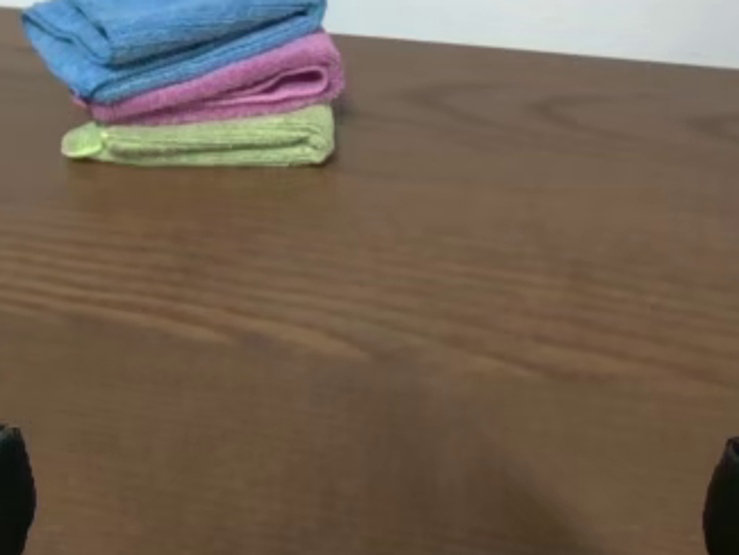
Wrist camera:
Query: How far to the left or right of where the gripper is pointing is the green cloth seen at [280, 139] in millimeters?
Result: Left 49 millimetres.
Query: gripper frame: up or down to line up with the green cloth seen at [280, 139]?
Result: Down.
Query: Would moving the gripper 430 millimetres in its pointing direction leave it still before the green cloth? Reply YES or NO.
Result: NO.
